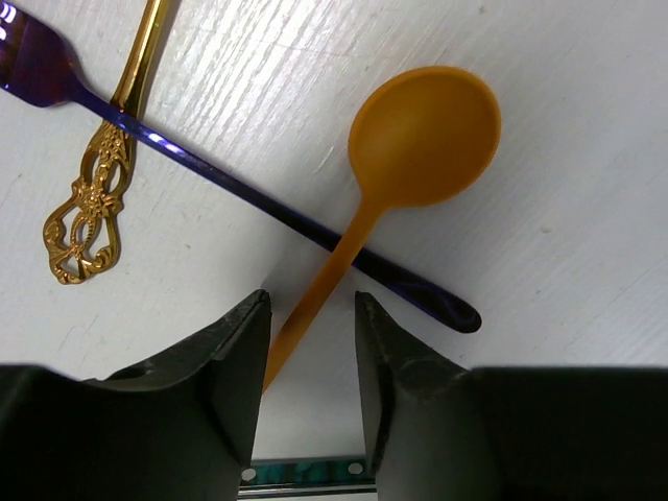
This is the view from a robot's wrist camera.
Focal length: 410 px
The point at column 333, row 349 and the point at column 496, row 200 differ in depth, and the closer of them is the point at column 496, row 200.
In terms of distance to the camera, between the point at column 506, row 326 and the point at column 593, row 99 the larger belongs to the point at column 506, row 326.
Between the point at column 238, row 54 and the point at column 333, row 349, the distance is 4 in.
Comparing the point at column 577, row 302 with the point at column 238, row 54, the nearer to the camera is the point at column 238, row 54.
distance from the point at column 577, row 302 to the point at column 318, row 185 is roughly 4 in
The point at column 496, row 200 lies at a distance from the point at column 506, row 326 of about 2 in.
